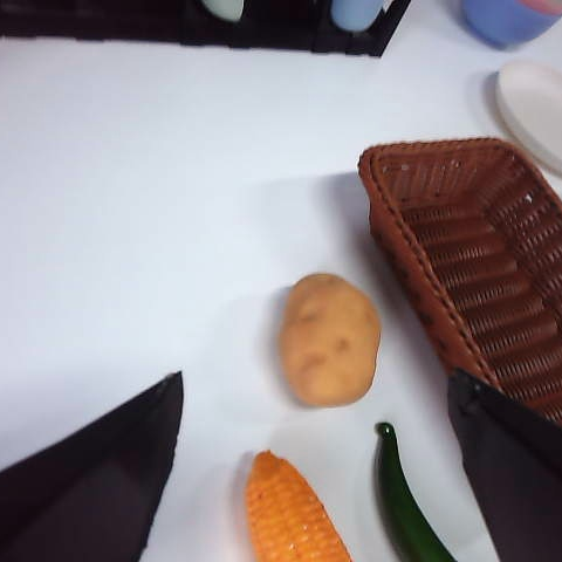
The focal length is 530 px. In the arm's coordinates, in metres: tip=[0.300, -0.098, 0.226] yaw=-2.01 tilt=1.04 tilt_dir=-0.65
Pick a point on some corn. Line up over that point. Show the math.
Corn: at (289, 522)
Going straight down, the gripper lands at: (187, 552)
Gap right in the picture ~ 0.044 m
Gap up in the picture ~ 0.007 m
Picture right, in the arm's axes = (cos(yaw), sin(yaw)) = (cos(-2.01), sin(-2.01)) = (-0.425, -0.905)
Picture up, in the arm's axes = (-sin(yaw), cos(yaw)) = (0.905, -0.425)
Move = gap right * picture right + gap up * picture up = 0.044 * (-0.425, -0.905) + 0.007 * (0.905, -0.425) = (-0.012, -0.043) m
Goal = tip + move = (0.300, -0.098) + (-0.012, -0.043) = (0.288, -0.141) m
Length of the move = sqrt((-0.012)**2 + (-0.043)**2) = 0.045 m
Lined up before moving (within 0.02 m)? 0.045 >= 0.02, so no
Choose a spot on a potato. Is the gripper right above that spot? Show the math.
Potato: at (330, 341)
Going straight down, the gripper lands at: (187, 552)
Gap right in the picture ~ 0.058 m
Gap up in the picture ~ 0.104 m
Picture right, in the arm's axes = (cos(yaw), sin(yaw)) = (cos(-2.01), sin(-2.01)) = (-0.425, -0.905)
Picture up, in the arm's axes = (-sin(yaw), cos(yaw)) = (0.905, -0.425)
Move = gap right * picture right + gap up * picture up = 0.058 * (-0.425, -0.905) + 0.104 * (0.905, -0.425) = (0.069, -0.097) m
Goal = tip + move = (0.300, -0.098) + (0.069, -0.097) = (0.369, -0.195) m
Length of the move = sqrt(0.069**2 + (-0.097)**2) = 0.119 m
Lined up (within 0.02 m)? 0.119 >= 0.02, so no
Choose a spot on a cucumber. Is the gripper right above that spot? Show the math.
Cucumber: at (406, 511)
Going straight down, the gripper lands at: (187, 552)
Gap right in the picture ~ 0.121 m
Gap up in the picture ~ 0.024 m
Picture right, in the arm's axes = (cos(yaw), sin(yaw)) = (cos(-2.01), sin(-2.01)) = (-0.425, -0.905)
Picture up, in the arm's axes = (-sin(yaw), cos(yaw)) = (0.905, -0.425)
Move = gap right * picture right + gap up * picture up = 0.121 * (-0.425, -0.905) + 0.024 * (0.905, -0.425) = (-0.030, -0.120) m
Goal = tip + move = (0.300, -0.098) + (-0.030, -0.120) = (0.270, -0.218) m
Length of the move = sqrt((-0.030)**2 + (-0.120)**2) = 0.124 m
Lined up (within 0.02 m)? 0.124 >= 0.02, so no
